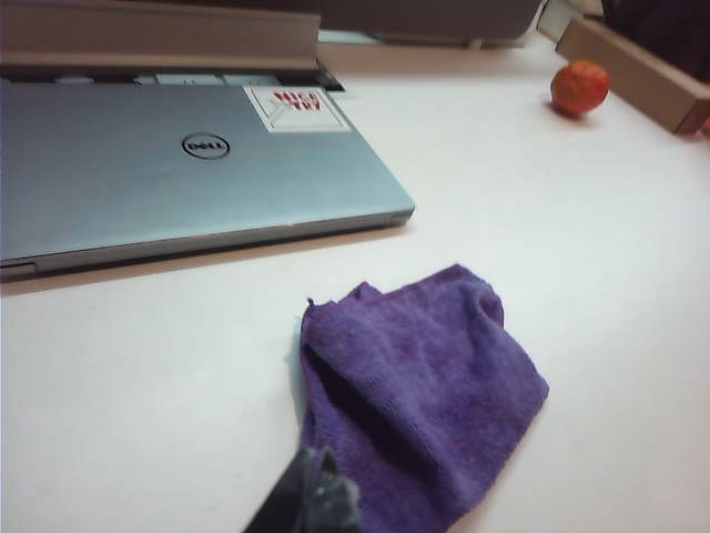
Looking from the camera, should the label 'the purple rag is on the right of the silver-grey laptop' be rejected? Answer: no
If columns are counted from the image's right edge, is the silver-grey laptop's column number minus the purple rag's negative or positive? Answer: positive
